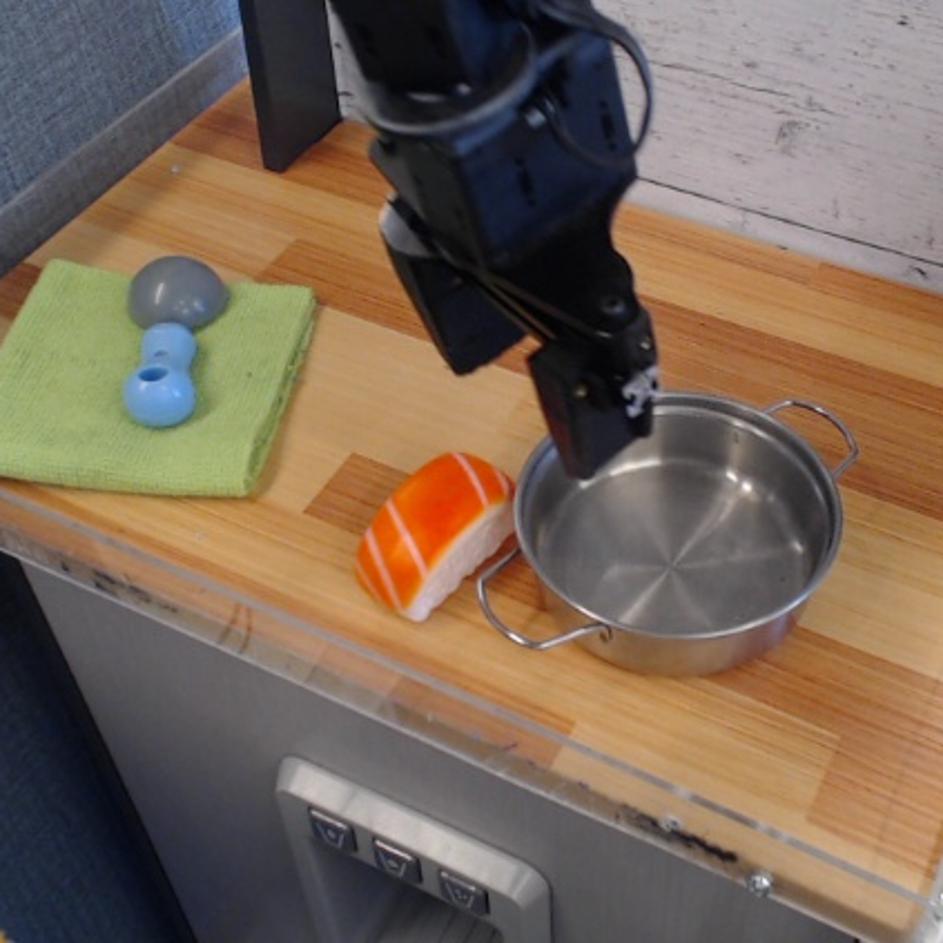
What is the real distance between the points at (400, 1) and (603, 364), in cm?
9.1
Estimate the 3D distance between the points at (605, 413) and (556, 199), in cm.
5.7
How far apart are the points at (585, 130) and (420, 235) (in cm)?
6.4
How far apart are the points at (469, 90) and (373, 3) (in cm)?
2.6
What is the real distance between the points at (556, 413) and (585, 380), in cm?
1.6
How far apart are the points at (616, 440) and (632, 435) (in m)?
0.005
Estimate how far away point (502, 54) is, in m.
0.29
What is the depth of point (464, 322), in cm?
37.5
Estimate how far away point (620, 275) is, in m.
0.30
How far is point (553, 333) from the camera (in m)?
0.32
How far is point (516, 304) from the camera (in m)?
0.33
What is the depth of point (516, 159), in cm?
30.0
